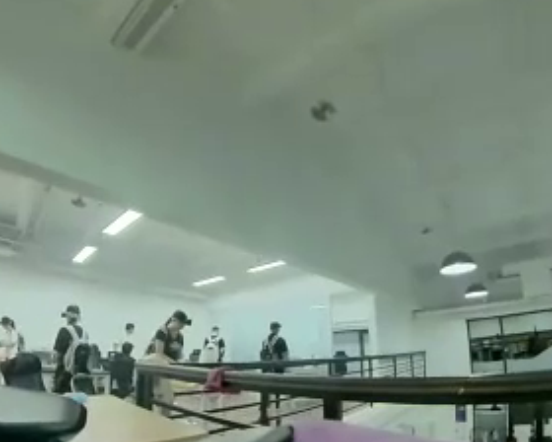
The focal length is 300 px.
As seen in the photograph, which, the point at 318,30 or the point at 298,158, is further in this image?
the point at 298,158

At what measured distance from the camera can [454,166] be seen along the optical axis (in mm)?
3521

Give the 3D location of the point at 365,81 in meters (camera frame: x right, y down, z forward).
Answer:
(0.854, -1.385, 2.791)

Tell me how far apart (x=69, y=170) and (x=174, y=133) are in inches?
37.03

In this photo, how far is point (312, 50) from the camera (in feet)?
8.464

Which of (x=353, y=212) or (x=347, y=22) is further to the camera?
(x=353, y=212)

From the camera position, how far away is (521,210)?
12.924 feet

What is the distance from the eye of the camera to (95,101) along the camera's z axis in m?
2.055

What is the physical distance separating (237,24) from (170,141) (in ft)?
3.743

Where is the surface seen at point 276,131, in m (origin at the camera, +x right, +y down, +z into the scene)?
(0.007, -1.036, 3.433)

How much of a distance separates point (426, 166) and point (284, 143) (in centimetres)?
183.2

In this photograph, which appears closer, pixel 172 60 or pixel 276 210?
pixel 172 60

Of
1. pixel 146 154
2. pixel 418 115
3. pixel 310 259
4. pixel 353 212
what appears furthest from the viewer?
pixel 353 212

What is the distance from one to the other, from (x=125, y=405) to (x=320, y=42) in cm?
319.2

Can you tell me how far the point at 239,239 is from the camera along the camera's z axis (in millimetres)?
2865

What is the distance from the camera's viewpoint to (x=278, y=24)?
2.389m

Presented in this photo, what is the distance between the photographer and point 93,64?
6.828ft

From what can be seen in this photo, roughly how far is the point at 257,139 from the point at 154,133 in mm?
1161

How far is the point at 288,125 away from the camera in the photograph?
333.5 centimetres

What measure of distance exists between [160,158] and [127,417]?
6.205ft

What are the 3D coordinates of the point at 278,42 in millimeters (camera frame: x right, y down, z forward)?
(13, -1594, 2531)

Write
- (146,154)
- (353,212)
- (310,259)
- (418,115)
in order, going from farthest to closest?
(353,212) > (310,259) > (418,115) > (146,154)

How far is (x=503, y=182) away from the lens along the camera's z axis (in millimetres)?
3562
